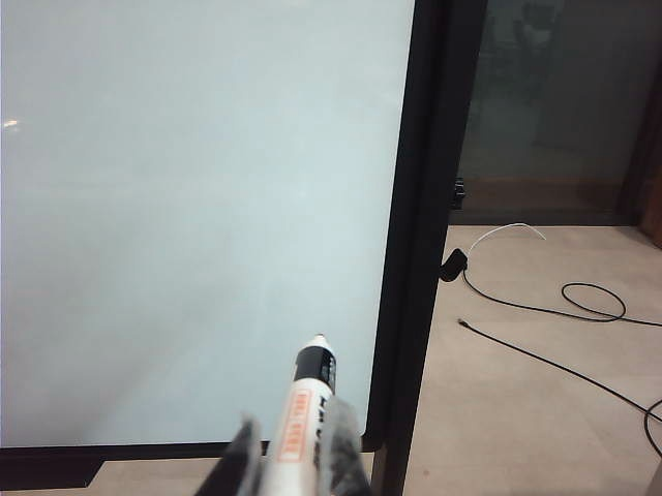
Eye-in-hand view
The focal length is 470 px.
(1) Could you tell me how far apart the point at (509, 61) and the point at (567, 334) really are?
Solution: About 131.1 cm
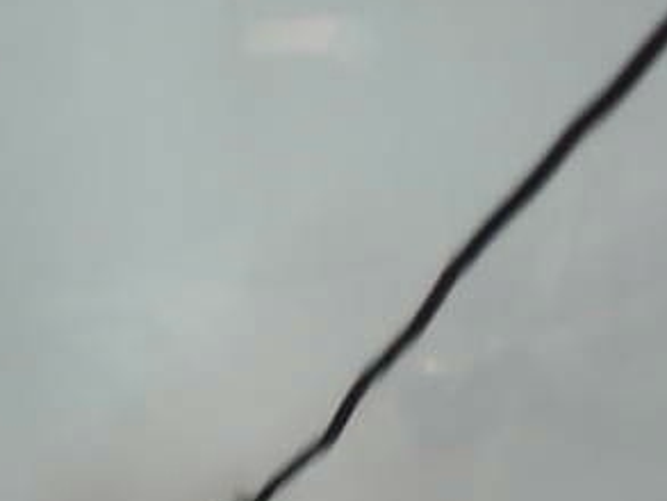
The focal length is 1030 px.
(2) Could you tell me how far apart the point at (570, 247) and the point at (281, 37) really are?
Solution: About 5.3 cm
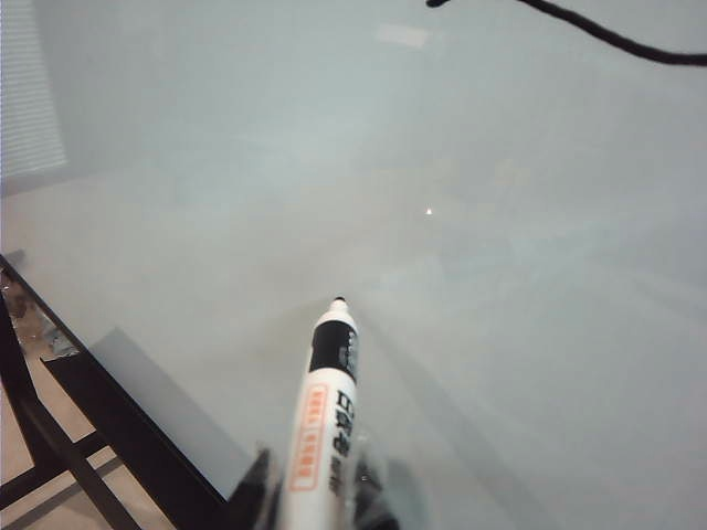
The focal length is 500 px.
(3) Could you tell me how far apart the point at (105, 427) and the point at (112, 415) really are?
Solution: About 1.3 cm
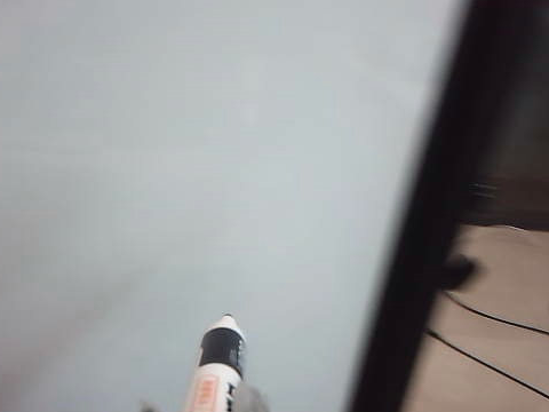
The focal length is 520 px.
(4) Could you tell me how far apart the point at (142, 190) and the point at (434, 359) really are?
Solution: About 144.6 cm
